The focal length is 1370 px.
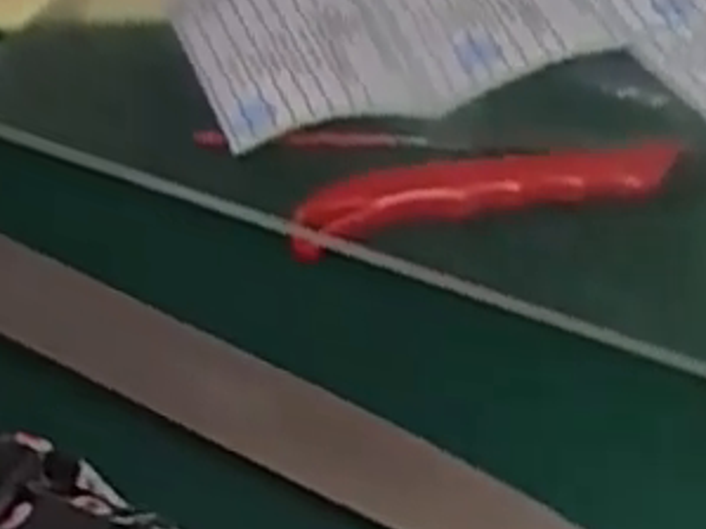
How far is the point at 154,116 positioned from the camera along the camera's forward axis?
451 mm

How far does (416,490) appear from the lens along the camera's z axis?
0.342m

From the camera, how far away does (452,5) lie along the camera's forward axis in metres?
0.478

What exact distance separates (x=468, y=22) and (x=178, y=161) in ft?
0.376

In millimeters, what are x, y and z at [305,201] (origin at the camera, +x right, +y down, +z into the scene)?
(-14, -18, 409)

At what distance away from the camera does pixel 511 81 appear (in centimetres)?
45.2

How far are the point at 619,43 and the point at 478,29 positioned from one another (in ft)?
0.158

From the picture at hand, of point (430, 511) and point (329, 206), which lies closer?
point (430, 511)

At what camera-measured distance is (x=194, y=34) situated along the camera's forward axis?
0.483 m

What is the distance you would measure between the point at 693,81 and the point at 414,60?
0.094m

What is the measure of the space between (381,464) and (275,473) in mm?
27

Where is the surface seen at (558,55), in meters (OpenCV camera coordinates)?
(0.069, -0.070, 0.459)

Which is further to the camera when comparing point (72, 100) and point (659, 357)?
point (72, 100)

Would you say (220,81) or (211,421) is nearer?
(211,421)

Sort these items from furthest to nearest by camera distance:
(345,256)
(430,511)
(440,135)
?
(440,135) → (345,256) → (430,511)

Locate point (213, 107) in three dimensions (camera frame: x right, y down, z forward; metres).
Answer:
(-0.045, -0.051, 0.454)

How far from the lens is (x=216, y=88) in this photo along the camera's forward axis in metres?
0.462

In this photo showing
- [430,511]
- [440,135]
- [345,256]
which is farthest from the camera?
[440,135]

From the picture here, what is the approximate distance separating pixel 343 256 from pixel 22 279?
0.303 ft

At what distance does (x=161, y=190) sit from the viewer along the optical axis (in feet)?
1.373

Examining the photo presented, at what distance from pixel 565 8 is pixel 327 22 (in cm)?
8.2

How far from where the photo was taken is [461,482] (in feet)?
1.124

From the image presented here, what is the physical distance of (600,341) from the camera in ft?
1.188
